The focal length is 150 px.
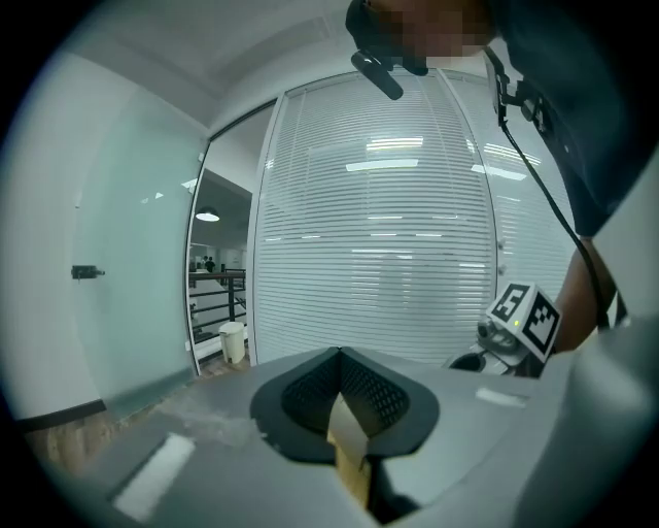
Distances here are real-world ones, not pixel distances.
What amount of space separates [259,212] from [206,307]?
4.813 feet

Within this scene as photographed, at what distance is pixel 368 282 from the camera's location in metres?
0.603

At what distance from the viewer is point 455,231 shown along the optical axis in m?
0.509

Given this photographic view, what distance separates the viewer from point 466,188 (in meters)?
0.489

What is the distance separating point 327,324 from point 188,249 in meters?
1.376

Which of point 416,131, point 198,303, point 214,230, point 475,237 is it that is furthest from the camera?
point 214,230

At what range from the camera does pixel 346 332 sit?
0.617 meters

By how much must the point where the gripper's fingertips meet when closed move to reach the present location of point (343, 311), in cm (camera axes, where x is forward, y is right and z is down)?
(51.4, 3.2, 13.6)

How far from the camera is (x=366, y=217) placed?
61.3 centimetres

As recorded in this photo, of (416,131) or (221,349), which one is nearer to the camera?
(416,131)

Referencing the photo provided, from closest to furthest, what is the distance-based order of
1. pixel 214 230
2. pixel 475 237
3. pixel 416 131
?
pixel 475 237 → pixel 416 131 → pixel 214 230

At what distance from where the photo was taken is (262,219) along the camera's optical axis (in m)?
0.740

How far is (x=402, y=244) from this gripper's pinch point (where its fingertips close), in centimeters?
54.4

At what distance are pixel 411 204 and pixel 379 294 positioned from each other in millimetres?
382

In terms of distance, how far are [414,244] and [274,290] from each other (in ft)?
2.112

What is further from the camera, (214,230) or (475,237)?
(214,230)

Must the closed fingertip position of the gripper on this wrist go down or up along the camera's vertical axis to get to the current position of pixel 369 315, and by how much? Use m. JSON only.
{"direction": "down", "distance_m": 0.143}

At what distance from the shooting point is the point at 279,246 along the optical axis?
710 millimetres

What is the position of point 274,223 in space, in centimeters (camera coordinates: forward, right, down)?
(72.3, -29.2, -21.1)

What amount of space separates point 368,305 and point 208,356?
6.145ft

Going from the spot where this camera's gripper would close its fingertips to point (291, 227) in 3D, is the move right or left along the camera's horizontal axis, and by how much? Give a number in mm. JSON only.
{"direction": "left", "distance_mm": 203}

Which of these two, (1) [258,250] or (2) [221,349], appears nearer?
(1) [258,250]

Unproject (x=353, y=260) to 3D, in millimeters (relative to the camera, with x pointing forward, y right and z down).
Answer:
(621, 80, -22)

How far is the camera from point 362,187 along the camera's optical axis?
61.9 cm

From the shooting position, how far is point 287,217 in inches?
27.79

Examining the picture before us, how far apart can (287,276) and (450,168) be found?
870 millimetres

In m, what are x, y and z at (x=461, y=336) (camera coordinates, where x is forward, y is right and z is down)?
(0.488, 0.514, 0.285)
